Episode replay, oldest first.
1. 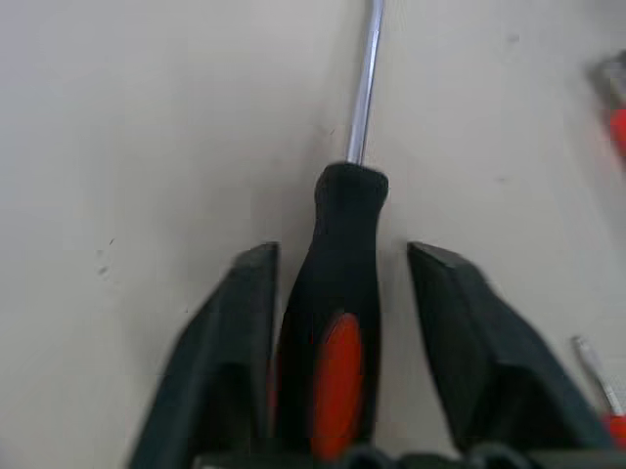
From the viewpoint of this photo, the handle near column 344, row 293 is 3.6 inches away.
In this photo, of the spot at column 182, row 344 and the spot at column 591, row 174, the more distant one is the spot at column 591, row 174.
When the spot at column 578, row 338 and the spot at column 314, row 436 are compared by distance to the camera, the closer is the spot at column 314, row 436.
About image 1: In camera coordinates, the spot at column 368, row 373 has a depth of 3.4 inches.
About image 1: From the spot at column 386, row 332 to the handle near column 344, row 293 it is 0.6 inches.
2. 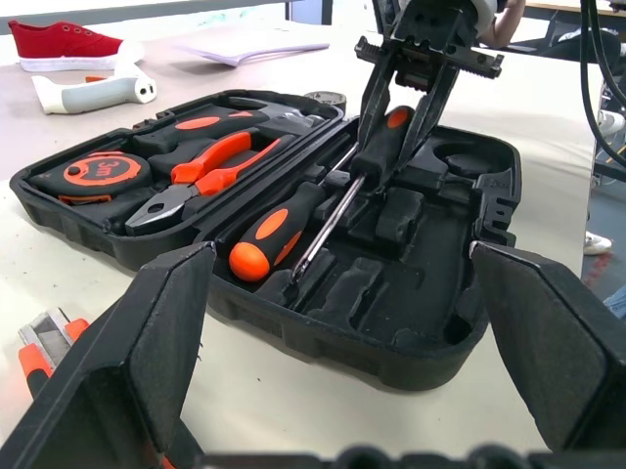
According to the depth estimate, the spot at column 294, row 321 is 6.0 inches from the camera.
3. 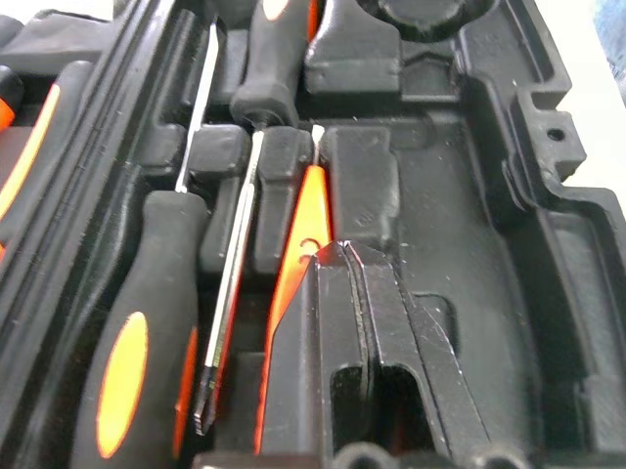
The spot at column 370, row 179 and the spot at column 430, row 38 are 3.1 inches apart.
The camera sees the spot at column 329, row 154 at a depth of 4.7 inches.
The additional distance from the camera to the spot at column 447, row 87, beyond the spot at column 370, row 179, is 1.1 inches.
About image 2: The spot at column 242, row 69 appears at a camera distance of 22.4 inches.
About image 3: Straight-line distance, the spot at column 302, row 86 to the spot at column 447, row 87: 2.1 inches.
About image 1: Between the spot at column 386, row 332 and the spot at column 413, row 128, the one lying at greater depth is the spot at column 413, row 128.
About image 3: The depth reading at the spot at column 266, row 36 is 5.8 inches.
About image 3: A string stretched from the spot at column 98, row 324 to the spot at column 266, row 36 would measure 4.6 inches.
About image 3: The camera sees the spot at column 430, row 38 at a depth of 6.0 inches.
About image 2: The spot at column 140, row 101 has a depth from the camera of 17.2 inches.
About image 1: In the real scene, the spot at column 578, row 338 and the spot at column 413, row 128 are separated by 2.8 inches, point to point.
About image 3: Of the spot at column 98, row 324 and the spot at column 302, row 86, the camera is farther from the spot at column 302, row 86.
